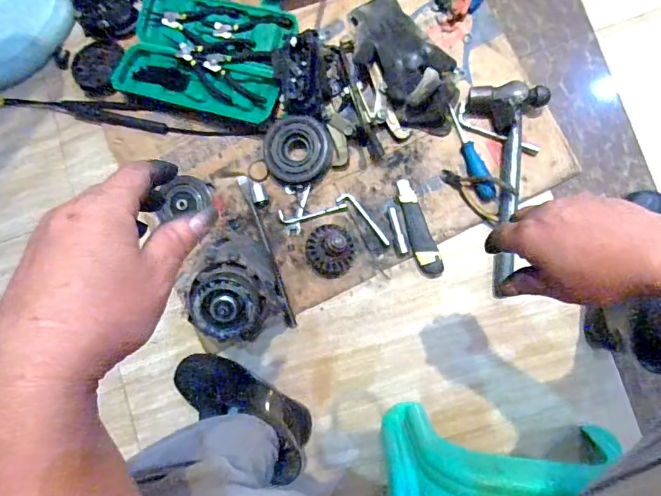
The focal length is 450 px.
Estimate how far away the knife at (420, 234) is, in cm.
72.9
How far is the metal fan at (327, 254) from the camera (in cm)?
72.2
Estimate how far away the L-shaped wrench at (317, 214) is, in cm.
75.7
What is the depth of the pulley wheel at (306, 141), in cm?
74.6
